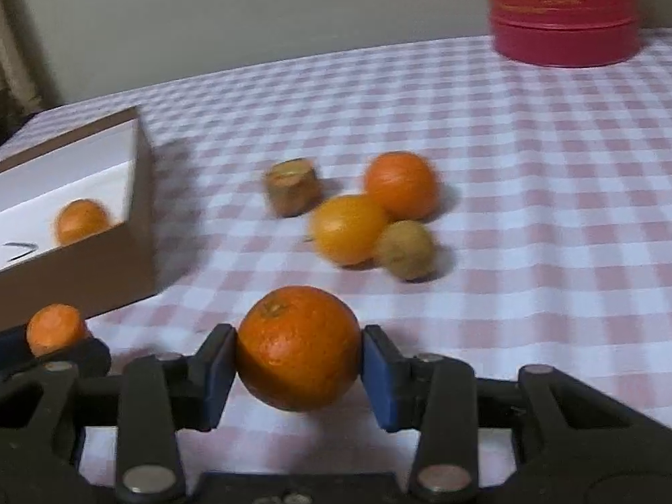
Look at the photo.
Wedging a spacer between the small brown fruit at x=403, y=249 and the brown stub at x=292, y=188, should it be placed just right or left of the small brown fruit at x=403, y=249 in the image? left
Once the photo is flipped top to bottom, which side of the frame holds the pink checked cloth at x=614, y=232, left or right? right
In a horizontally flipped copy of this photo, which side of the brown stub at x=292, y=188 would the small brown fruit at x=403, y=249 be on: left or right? left
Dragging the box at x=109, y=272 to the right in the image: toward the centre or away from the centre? toward the centre
